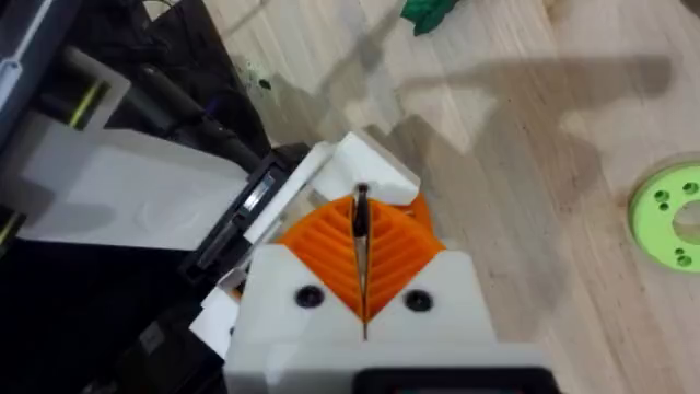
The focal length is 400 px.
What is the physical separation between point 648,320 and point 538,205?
0.14 metres

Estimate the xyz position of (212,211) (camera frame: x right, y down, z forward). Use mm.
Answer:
(-79, 12, 224)

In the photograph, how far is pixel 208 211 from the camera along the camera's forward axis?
22.2 centimetres

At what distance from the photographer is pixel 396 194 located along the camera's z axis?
0.23 metres

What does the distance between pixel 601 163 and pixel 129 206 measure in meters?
0.35

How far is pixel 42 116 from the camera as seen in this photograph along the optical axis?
0.14 m

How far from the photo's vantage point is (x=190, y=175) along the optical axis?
0.659 feet

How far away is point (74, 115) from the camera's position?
5.33 inches

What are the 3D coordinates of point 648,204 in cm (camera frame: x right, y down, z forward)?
(23.3, 1.1, 31.7)

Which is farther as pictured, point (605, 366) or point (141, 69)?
point (605, 366)

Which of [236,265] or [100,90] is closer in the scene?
[100,90]

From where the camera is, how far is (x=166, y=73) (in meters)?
0.31

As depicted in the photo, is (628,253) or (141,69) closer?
(141,69)

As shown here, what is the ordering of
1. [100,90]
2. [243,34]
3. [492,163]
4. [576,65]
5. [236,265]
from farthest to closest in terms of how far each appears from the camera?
1. [243,34]
2. [492,163]
3. [576,65]
4. [236,265]
5. [100,90]

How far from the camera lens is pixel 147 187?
190 millimetres

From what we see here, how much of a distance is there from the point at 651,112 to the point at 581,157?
0.194ft

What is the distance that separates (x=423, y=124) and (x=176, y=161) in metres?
0.24

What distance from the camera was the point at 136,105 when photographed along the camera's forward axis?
245mm

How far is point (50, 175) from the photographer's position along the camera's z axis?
0.515 feet

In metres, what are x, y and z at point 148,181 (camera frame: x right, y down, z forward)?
(-0.097, -0.005, 0.188)

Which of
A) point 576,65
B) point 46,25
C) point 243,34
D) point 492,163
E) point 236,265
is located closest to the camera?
point 46,25

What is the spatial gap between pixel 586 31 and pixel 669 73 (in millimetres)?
70

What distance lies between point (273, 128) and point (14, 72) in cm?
31.2
